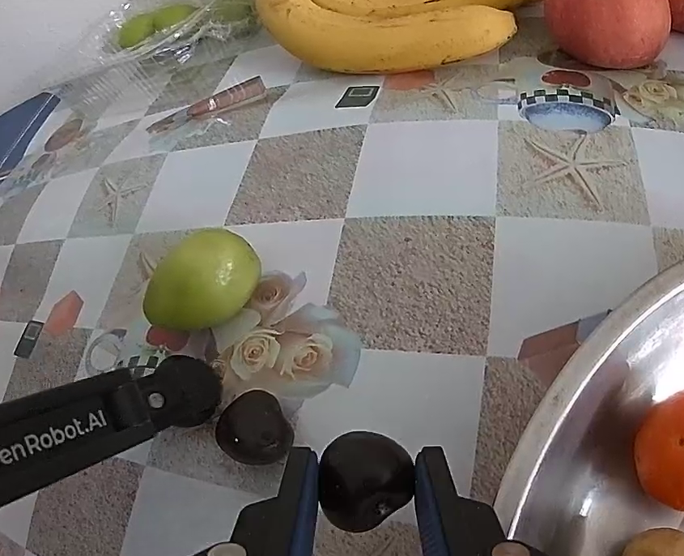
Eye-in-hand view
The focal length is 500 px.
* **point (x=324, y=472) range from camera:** 11 centimetres
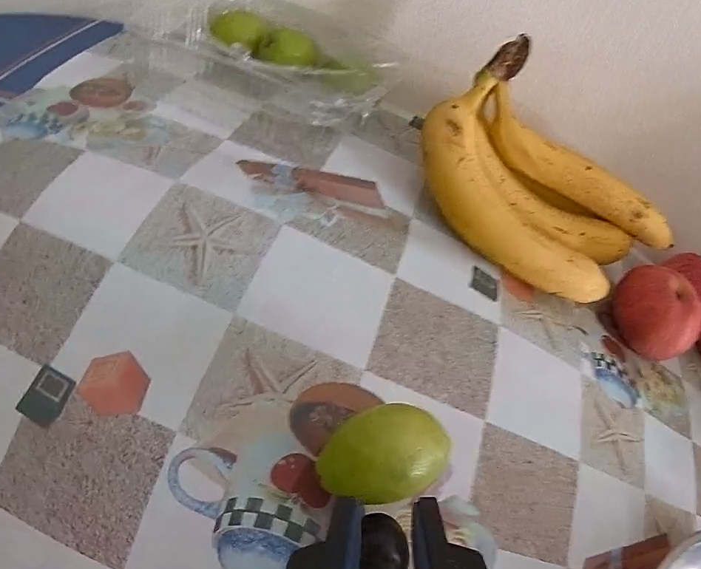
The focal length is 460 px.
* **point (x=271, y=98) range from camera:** 30 centimetres
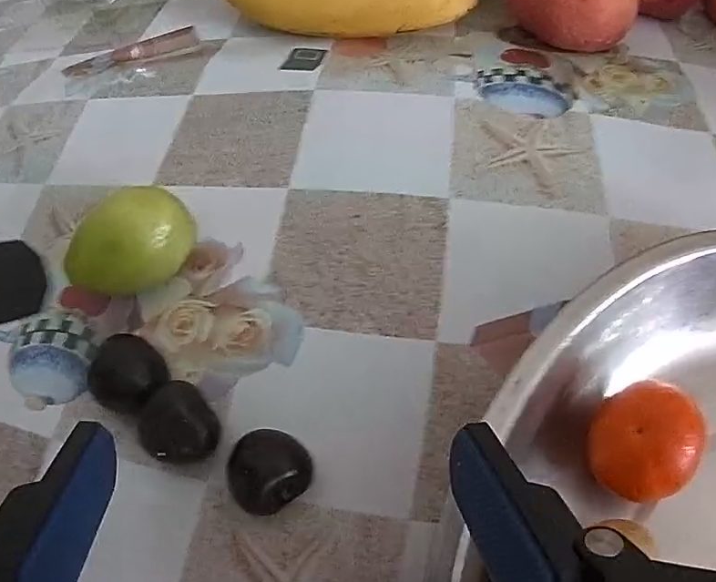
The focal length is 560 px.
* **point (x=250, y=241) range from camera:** 22 centimetres
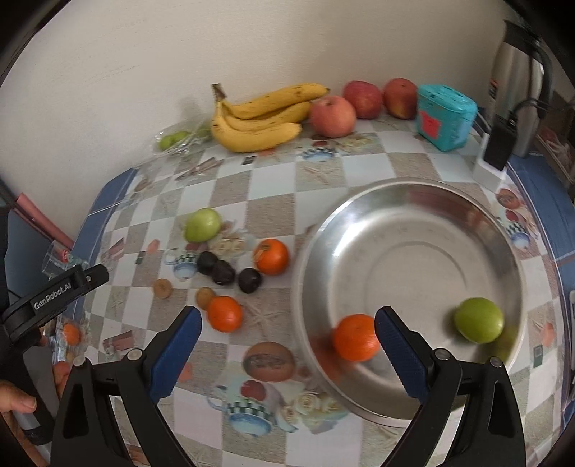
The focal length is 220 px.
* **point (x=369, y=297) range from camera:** 19 centimetres
